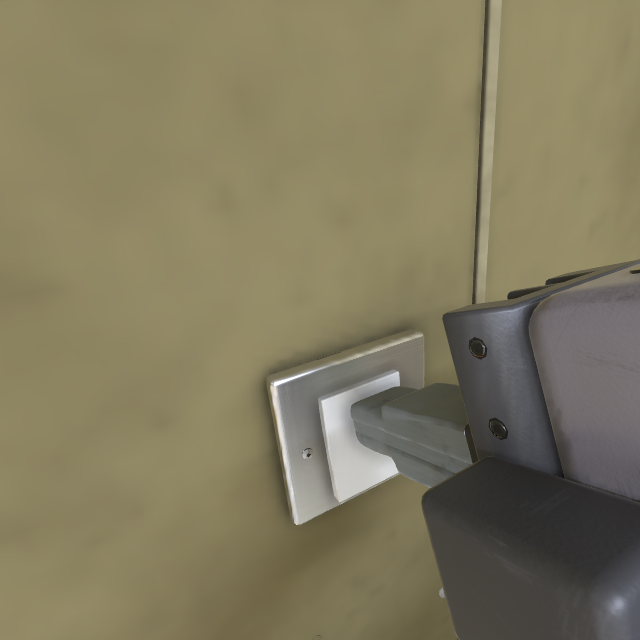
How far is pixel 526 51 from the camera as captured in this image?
0.183 meters

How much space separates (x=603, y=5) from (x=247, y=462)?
0.301m

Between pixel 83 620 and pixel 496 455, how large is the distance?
18.9 centimetres

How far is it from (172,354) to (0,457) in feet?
0.214

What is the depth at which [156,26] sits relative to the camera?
11.5 cm

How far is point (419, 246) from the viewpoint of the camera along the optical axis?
186 mm

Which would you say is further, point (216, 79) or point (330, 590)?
point (330, 590)

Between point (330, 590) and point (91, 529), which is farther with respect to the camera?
point (330, 590)

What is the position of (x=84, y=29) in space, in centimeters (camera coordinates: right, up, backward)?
(-6.9, 8.5, -10.8)

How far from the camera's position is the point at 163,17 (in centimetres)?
11.5

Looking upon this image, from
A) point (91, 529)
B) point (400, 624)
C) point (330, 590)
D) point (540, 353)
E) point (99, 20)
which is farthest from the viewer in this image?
point (400, 624)

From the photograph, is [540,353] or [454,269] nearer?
[540,353]

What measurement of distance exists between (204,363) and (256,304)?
1.27 inches

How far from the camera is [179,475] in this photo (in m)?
0.161

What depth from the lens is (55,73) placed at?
0.108m

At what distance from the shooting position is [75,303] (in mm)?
126

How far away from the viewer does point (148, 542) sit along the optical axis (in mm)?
163

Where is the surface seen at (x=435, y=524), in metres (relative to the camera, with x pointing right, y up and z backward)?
(0.022, -0.038, -0.069)

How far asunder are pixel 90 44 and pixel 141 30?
0.051ft

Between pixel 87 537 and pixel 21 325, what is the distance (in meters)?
0.091

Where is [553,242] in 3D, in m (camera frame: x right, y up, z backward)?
(0.148, 0.049, -0.234)

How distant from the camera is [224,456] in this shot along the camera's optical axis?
16.9 centimetres

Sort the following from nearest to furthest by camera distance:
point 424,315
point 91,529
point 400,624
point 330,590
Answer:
point 91,529, point 424,315, point 330,590, point 400,624
